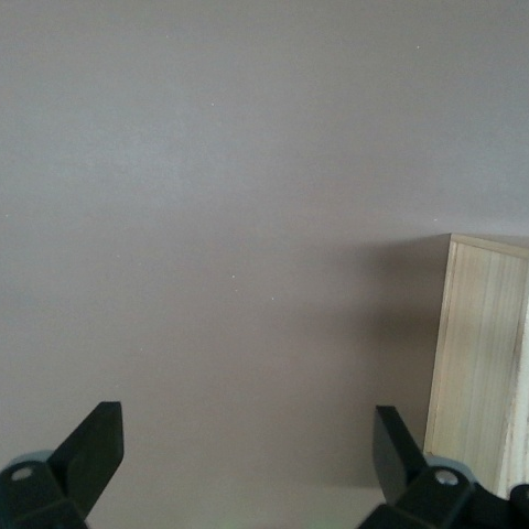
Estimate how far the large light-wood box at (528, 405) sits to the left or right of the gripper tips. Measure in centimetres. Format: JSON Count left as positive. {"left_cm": -26.5}
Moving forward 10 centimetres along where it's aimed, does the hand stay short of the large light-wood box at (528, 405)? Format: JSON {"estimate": true}
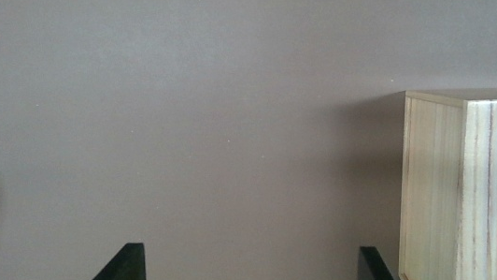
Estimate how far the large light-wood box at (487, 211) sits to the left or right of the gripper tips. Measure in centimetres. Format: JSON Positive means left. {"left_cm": -26.7}
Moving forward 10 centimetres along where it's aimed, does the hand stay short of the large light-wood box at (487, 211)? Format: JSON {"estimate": true}
